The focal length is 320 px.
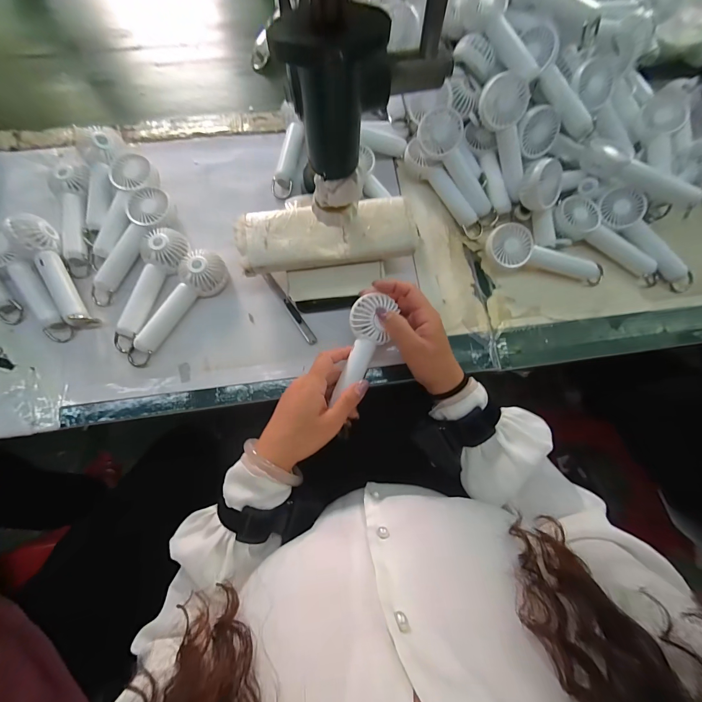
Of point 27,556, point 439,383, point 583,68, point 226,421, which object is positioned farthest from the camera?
point 226,421

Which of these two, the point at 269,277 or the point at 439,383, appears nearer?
the point at 439,383

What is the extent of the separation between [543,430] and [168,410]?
16.87 inches

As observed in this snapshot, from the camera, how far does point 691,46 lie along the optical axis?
53.2 centimetres

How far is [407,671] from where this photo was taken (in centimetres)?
16.5

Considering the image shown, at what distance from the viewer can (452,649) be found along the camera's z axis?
179 mm

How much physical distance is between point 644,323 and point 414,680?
489 millimetres

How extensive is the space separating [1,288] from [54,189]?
0.15 m

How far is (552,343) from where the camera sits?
41.8 centimetres

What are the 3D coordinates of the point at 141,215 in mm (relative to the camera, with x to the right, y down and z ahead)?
(-271, -176, 419)

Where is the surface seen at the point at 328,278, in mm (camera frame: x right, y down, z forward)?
(-28, -89, 397)

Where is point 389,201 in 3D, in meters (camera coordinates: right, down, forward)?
(0.049, -0.187, 0.405)

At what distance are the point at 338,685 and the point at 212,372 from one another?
0.32m

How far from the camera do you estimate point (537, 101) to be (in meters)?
0.44

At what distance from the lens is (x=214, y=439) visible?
0.76 meters

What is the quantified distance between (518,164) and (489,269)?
145 millimetres

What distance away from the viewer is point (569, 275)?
1.448 ft

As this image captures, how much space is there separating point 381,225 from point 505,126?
8.50 inches

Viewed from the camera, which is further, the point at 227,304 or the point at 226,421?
the point at 226,421

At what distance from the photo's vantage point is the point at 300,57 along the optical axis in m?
0.20

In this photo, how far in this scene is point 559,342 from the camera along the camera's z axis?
1.368 ft

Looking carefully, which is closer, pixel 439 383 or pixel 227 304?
pixel 439 383

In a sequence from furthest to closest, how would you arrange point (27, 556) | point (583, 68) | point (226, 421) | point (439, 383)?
point (226, 421), point (27, 556), point (583, 68), point (439, 383)
